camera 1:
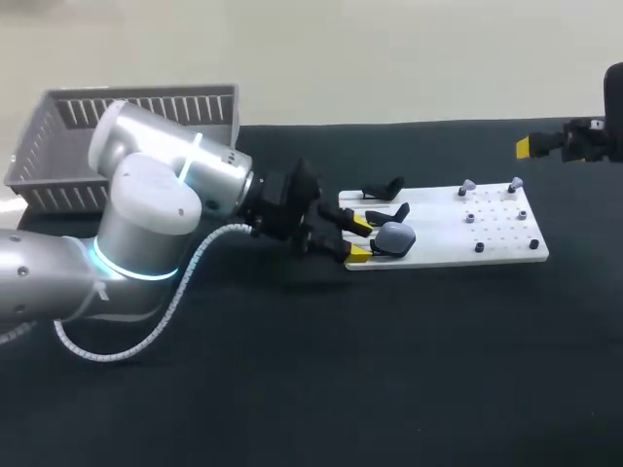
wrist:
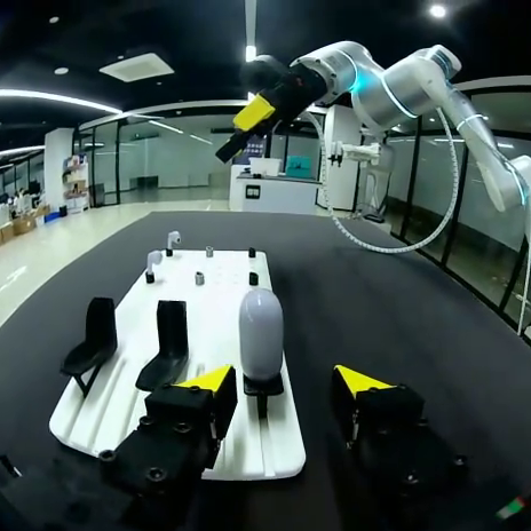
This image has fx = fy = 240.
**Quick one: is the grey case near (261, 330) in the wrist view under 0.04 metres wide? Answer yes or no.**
Yes.

